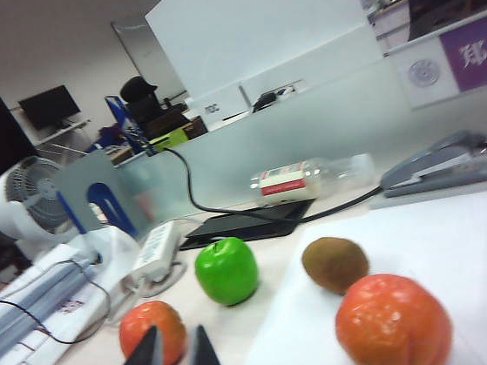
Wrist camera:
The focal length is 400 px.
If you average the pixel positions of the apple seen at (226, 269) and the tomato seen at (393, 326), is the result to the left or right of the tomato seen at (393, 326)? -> left
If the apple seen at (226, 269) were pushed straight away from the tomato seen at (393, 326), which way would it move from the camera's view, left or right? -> left
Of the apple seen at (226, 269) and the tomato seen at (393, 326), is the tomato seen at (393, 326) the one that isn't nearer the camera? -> no
